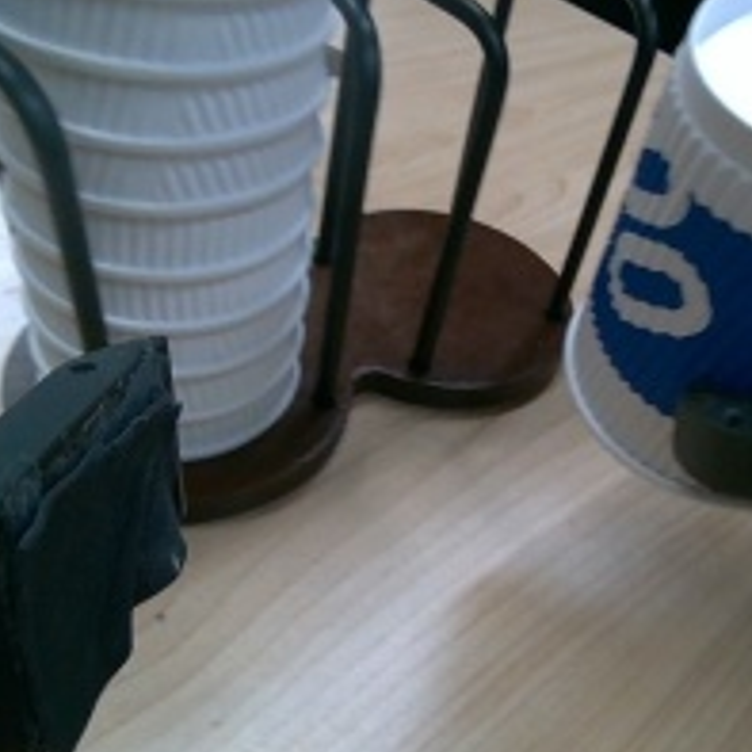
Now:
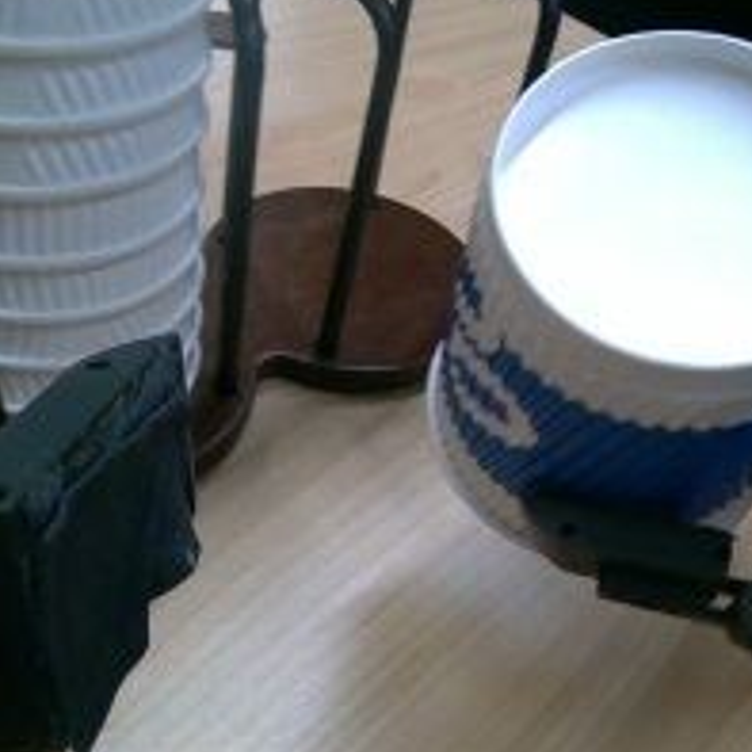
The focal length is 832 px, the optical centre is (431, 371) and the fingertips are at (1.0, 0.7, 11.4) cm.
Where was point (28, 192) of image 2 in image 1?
[162, 209]
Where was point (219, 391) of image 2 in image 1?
[317, 404]
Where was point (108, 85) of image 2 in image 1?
[242, 108]
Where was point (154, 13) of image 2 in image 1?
[287, 40]
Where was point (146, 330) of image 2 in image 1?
[258, 343]
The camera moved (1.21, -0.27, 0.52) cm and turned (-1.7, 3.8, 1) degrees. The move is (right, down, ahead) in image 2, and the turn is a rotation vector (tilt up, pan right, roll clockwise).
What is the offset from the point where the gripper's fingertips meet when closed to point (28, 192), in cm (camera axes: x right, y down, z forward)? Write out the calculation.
Same point in image 1: (162, 209)
Lens distortion: small
With the camera's turn undone = (162, 209) rotated by (1.7, -3.8, -1) degrees = (95, 184)
Shift in x = 95 - 28 = 67 px
Pixels from centre = 95 - 431 = -336 px
Depth = (focal length · move right - pixels from centre · move ahead) / shift = (832 · 1.21 - (-336) · 0.52) / 67 = (1006.72 - (-174.72)) / 67 = 1181.44 / 67 = 17.6 cm
Right of the camera = (x - centre x) · depth / focal length = (28 - 431) · 17.6 / 832 = -8.5 cm
Down from the camera = (y - centre y) · depth / focal length = (192 - 371) · 17.6 / 832 = -3.8 cm
From the fingertips = (right, down, depth) - fingertips = (-8.5, -3.8, 17.6) - (1.0, 0.7, 11.4) = (-9.5, -4.5, 6.2) cm
Would the fingertips close on that exact spot? no
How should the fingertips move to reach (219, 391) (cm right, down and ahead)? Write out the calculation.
Same point in image 1: (317, 404)
Lens distortion: small
With the camera's turn undone = (317, 404) rotated by (1.7, -3.8, -1) degrees = (261, 382)
Shift in x = 261 - 219 = 42 px
Pixels from centre = 261 - 431 = -170 px
Depth = (focal length · move right - pixels from centre · move ahead) / shift = (832 · 1.21 - (-170) · 0.52) / 42 = (1006.72 - (-88.4)) / 42 = 1095.12 / 42 = 26.1 cm
Right of the camera = (x - centre x) · depth / focal length = (219 - 431) · 26.1 / 832 = -6.7 cm
Down from the camera = (y - centre y) · depth / focal length = (391 - 371) · 26.1 / 832 = 0.6 cm
From the fingertips = (right, down, depth) - fingertips = (-6.7, 0.6, 26.1) - (1.0, 0.7, 11.4) = (-7.7, -0.1, 14.7) cm
Would the fingertips close on that exact spot? no
